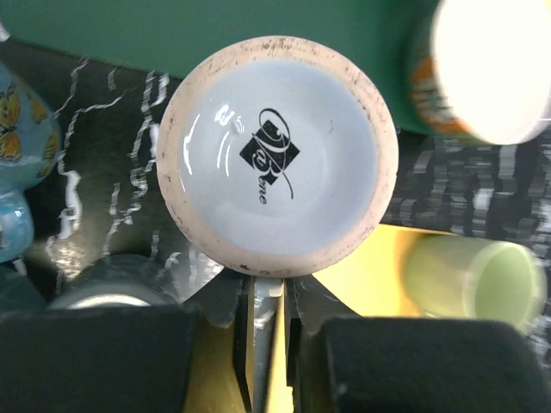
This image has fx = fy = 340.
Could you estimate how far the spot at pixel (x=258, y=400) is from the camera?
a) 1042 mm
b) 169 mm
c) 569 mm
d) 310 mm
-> d
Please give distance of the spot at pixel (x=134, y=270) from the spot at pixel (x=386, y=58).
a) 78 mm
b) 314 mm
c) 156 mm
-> b
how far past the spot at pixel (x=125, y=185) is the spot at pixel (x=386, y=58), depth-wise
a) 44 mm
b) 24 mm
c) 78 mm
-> c
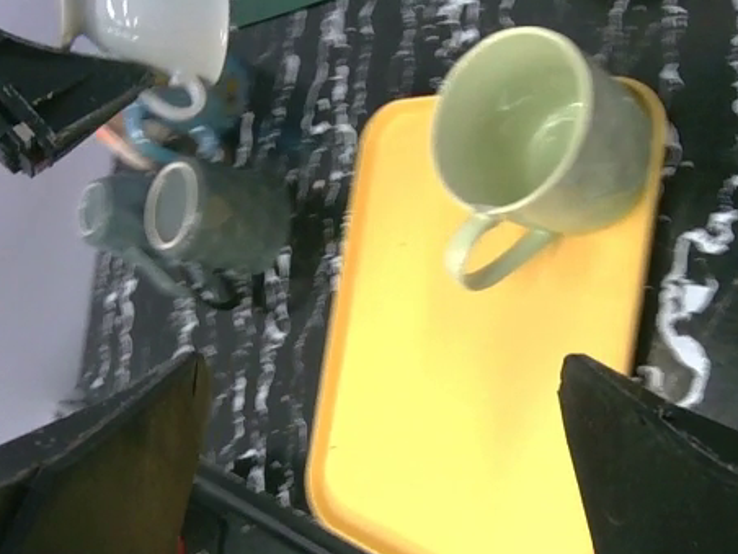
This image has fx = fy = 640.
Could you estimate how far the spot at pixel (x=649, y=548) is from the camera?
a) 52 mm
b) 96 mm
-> b
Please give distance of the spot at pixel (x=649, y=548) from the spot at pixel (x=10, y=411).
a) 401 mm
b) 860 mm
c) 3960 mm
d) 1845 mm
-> b
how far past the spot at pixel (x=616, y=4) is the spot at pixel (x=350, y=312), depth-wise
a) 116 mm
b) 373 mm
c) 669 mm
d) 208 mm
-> a
